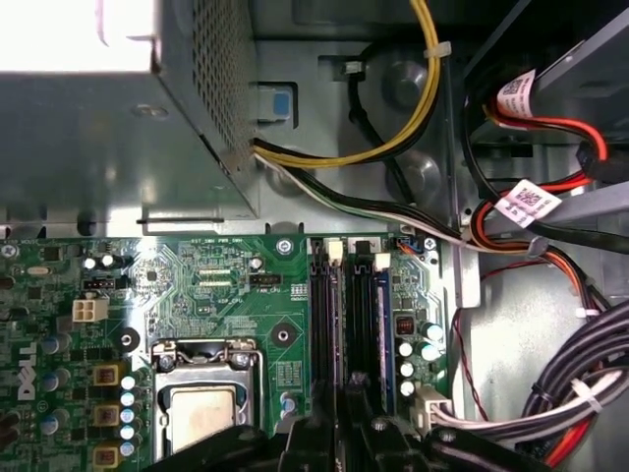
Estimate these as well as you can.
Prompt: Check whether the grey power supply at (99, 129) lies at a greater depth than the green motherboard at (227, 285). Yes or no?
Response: No

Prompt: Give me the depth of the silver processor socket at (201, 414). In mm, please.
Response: Approx. 180 mm

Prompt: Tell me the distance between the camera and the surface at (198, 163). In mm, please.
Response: Approx. 98 mm

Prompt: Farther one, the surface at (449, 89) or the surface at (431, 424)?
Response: The surface at (449, 89)

